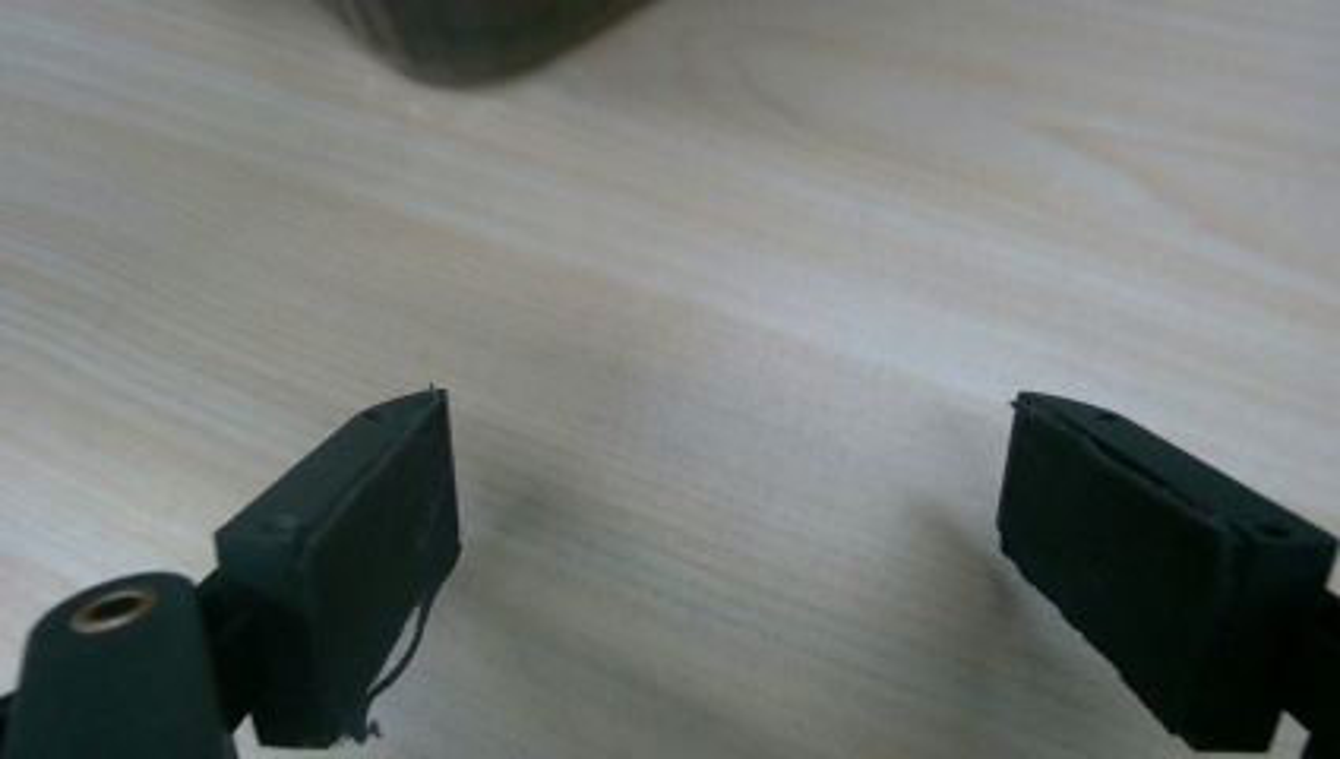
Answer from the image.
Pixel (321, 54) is 0.0 centimeters above the tabletop.
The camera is 10.9 centimeters above the tabletop.
